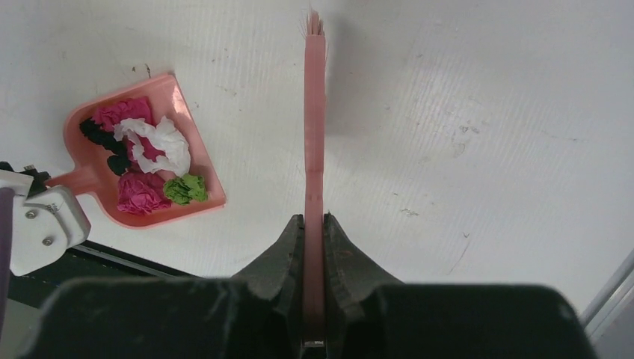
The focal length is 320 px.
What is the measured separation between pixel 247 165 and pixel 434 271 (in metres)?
0.224

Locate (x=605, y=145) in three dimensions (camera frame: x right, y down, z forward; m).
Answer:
(0.239, -0.031, 0.265)

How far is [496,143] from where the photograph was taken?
0.918ft

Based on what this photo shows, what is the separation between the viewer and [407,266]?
13.47 inches

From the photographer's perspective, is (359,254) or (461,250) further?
(461,250)

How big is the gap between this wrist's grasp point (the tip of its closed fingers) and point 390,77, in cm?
17.7

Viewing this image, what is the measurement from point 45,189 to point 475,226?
35.2 cm

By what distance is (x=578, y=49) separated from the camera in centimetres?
24.3

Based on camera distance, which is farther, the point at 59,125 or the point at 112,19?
the point at 59,125

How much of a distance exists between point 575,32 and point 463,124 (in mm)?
99

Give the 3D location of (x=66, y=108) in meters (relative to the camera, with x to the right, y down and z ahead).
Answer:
(-0.273, -0.081, 0.347)

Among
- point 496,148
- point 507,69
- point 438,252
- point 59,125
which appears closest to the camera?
point 507,69

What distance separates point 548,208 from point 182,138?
0.359m

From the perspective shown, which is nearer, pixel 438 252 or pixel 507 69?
pixel 507 69

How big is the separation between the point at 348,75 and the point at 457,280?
0.237m

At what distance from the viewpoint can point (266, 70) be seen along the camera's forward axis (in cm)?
29.3

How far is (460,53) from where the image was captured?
0.259 m

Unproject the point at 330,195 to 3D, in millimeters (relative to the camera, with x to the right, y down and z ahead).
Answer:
(14, 13, 328)

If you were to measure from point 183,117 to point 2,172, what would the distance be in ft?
0.504

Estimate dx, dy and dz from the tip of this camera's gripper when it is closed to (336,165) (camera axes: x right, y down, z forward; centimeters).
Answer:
(2.0, -3.4, 16.5)

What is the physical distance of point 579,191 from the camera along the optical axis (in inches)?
11.11

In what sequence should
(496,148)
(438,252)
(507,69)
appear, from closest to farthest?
(507,69) < (496,148) < (438,252)

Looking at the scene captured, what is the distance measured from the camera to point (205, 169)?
0.343 m

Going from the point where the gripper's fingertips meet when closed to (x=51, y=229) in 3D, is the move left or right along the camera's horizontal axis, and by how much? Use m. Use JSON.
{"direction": "left", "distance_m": 0.175}

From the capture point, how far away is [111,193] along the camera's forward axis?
1.163 ft

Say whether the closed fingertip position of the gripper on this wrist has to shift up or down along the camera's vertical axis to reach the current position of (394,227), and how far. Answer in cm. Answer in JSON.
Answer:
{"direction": "down", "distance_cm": 2.8}

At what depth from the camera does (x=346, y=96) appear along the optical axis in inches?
11.34
